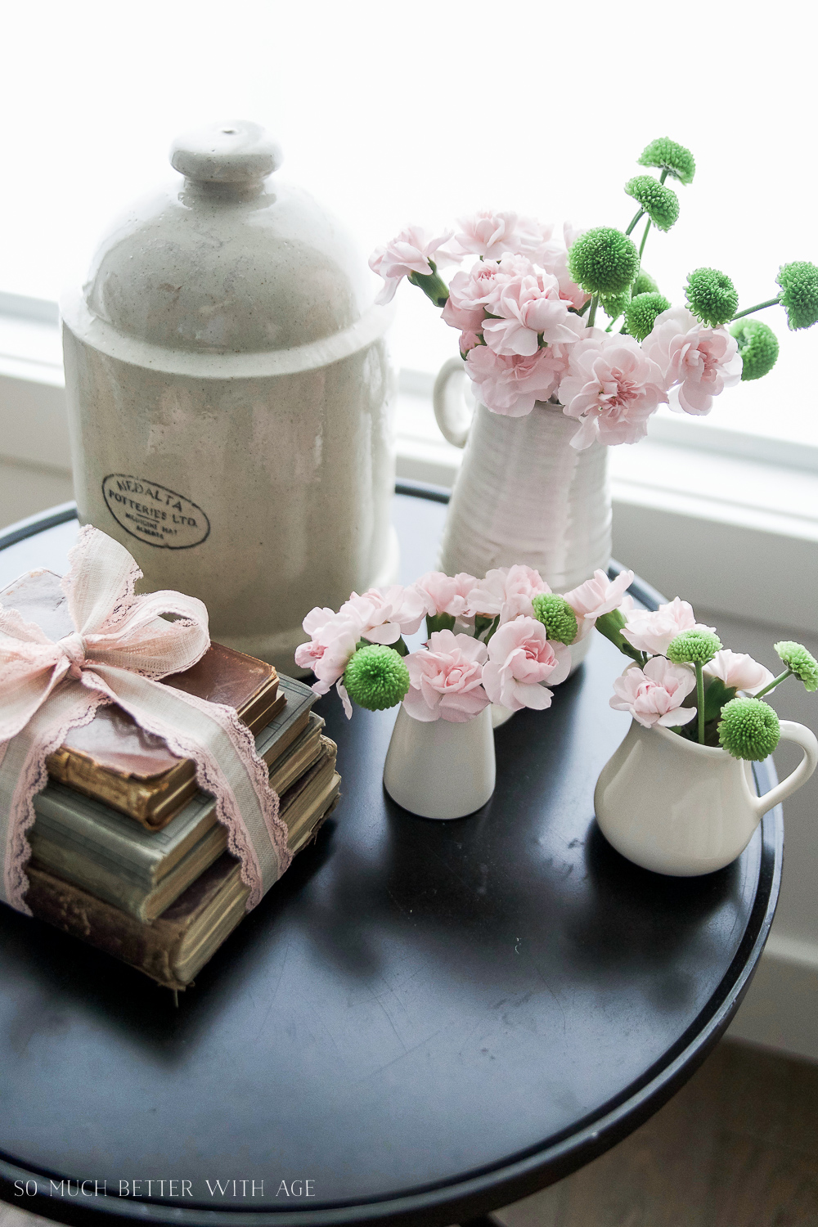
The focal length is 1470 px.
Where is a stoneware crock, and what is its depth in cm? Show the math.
Pixel: (235, 394)
Edge pixels: (198, 132), (275, 662)
Size in pixels = sqrt((275 - 198)**2 + (662 - 132)**2) = 536 px
True size ~ 30.0 cm
Distance = focal length * true size / size in pixels = 1470 * 30.0 / 536 = 82.3 cm
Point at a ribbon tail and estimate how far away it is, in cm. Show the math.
Pixel: (213, 768)
Edge pixels: (113, 665), (287, 866)
Size in pixels = sqrt((287 - 113)**2 + (866 - 665)**2) = 266 px
True size ~ 13.2 cm
Distance = focal length * true size / size in pixels = 1470 * 13.2 / 266 = 72.9 cm
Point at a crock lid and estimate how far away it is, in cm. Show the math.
Pixel: (227, 258)
Edge pixels: (92, 262), (360, 255)
Size in pixels = sqrt((360 - 92)**2 + (262 - 255)**2) = 268 px
True size ~ 14.6 cm
Distance = focal length * true size / size in pixels = 1470 * 14.6 / 268 = 80.1 cm
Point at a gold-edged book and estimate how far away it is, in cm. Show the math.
Pixel: (183, 917)
Edge pixels: (80, 939), (338, 799)
Size in pixels = sqrt((338 - 80)**2 + (939 - 799)**2) = 294 px
True size ~ 14.4 cm
Distance = focal length * true size / size in pixels = 1470 * 14.4 / 294 = 72.0 cm
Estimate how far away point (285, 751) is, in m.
0.770
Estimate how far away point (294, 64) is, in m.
1.120
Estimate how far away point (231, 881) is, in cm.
73.7
